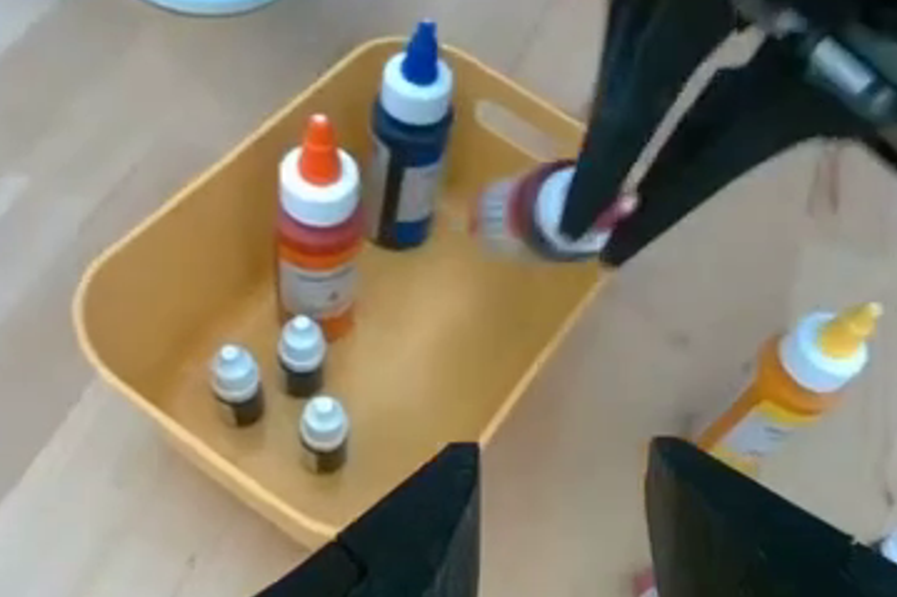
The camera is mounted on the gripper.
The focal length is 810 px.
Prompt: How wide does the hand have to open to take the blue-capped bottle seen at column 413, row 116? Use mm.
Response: Something like 30 mm.

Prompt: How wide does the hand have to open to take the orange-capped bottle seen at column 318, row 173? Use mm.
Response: Something like 30 mm.

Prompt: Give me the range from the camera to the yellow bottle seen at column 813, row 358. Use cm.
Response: It's roughly 29.4 cm from the lens.

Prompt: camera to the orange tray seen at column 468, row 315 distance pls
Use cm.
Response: 38.0 cm or so.

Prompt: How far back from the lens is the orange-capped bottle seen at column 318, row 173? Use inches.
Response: 10.6 in, roughly.

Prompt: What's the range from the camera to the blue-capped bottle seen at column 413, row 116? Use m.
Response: 0.308 m or so.

